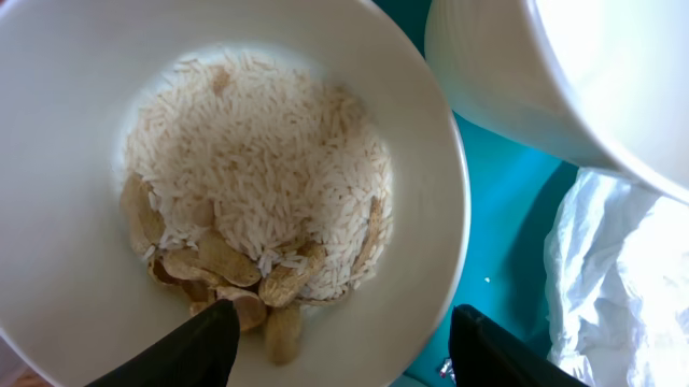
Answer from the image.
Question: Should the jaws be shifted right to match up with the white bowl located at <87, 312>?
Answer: no

